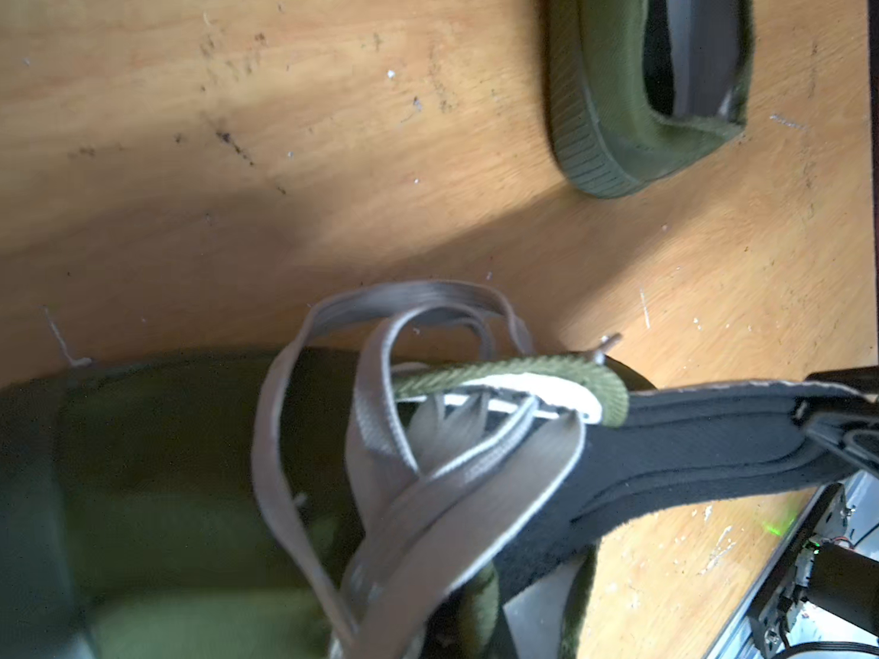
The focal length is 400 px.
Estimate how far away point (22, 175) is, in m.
0.115
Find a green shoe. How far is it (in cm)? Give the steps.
Position in the image: (620, 119)
Edges: (550, 98), (746, 98)
Span in pixels = 746 − 550 = 196 px
Real span ≈ 8.7 cm
Depth = focal length × real span ÷ span in pixels = 400 × 8.7 ÷ 196 = 17.8 cm
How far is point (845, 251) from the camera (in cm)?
42.8
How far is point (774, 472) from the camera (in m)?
0.161
